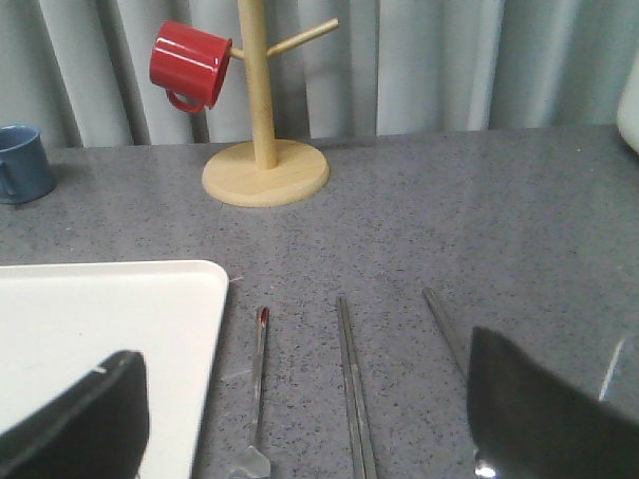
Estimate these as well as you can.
In which direction, right or left, would the tray at pixel column 42, row 323 travel across the frame if it were brought toward the middle?
=> Right
If you read the photo like a line of Hebrew text, does the tray at pixel column 42, row 323 come before or after the middle?
=> After
